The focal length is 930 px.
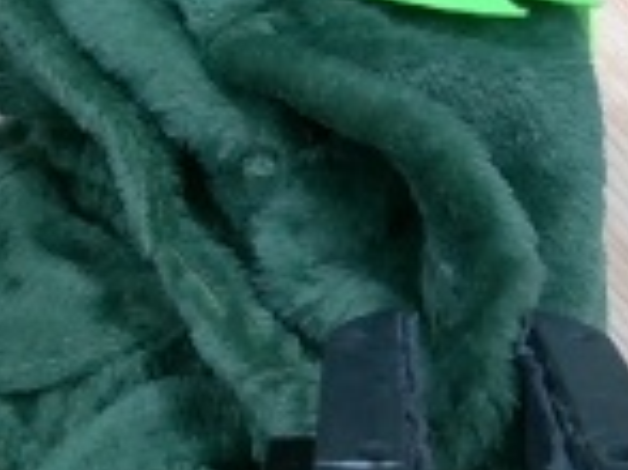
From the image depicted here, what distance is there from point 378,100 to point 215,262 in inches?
1.34

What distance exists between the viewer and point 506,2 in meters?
0.122

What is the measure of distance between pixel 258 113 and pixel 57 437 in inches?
2.99

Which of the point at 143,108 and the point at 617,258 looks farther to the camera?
the point at 617,258

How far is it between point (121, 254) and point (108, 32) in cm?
5.3

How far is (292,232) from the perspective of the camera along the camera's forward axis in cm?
12.4

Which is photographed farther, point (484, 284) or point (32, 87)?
point (32, 87)

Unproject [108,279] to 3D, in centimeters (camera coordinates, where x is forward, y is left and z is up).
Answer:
(17.8, 3.8, -0.9)

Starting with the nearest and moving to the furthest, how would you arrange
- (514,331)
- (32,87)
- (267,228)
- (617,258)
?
(514,331) → (267,228) → (32,87) → (617,258)

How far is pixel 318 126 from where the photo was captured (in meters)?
0.126

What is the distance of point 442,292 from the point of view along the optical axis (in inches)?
4.10

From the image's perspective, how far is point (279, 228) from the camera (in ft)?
0.409

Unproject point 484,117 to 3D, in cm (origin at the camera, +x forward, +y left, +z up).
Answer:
(11.3, -2.1, 1.4)

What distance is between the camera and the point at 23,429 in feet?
0.554

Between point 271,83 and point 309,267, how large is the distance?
2.4cm

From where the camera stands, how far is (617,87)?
0.240 metres

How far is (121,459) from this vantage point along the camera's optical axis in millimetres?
158
